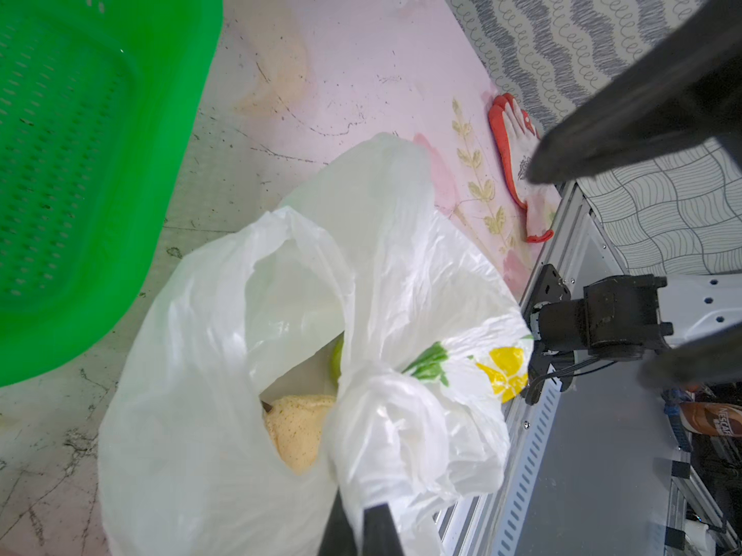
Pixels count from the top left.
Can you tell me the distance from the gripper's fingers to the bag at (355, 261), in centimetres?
7.7 cm
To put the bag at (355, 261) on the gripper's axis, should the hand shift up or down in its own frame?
up
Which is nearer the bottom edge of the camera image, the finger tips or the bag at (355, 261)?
the finger tips
